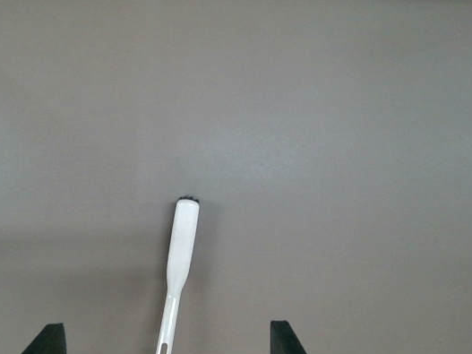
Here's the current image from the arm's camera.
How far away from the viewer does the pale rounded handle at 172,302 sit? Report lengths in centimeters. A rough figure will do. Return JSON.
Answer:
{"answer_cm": 60}
